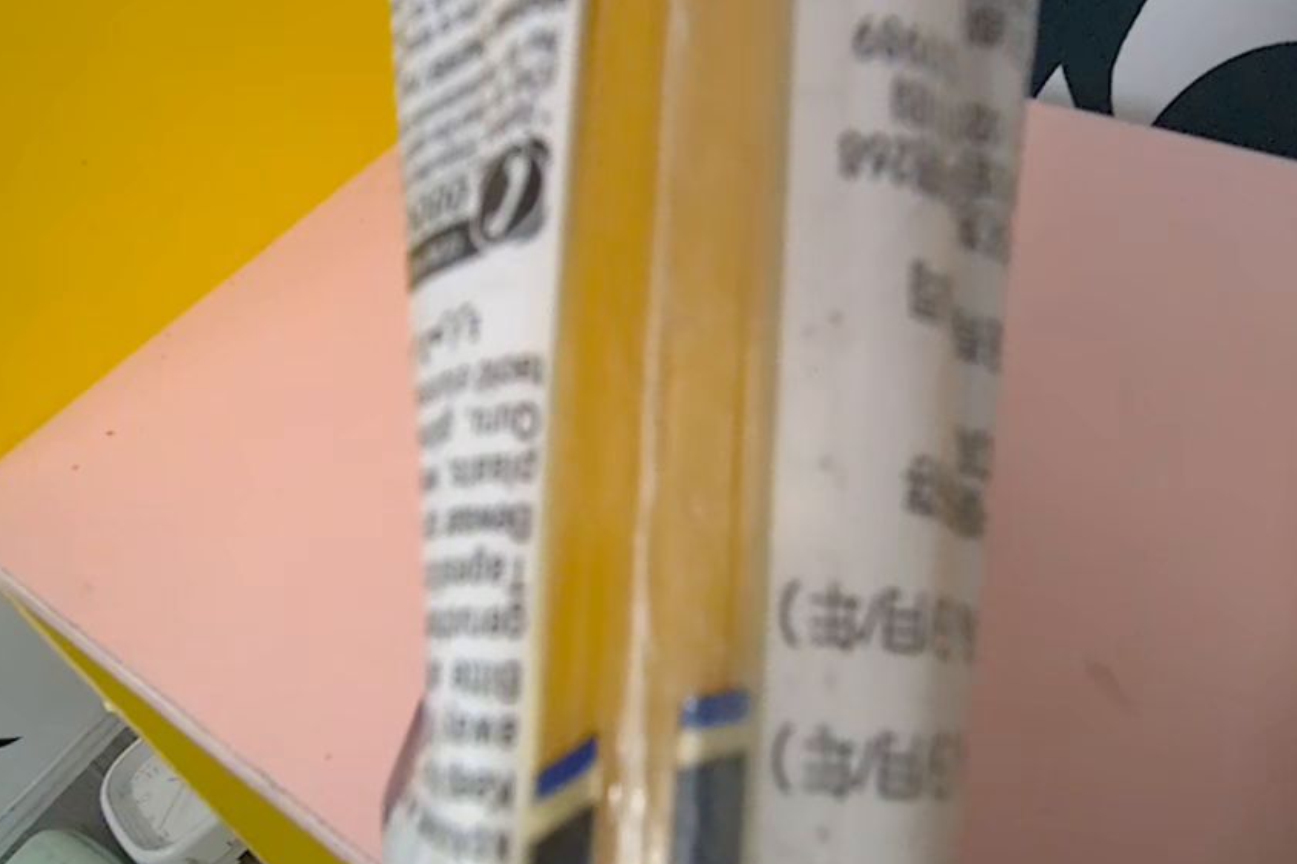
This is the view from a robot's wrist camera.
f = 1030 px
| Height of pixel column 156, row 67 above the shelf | 4.4 cm |
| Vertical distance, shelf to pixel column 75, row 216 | 3.0 cm |
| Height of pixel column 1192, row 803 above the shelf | 0.0 cm |
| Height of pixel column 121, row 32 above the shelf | 5.2 cm |
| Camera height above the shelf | 13.2 cm |
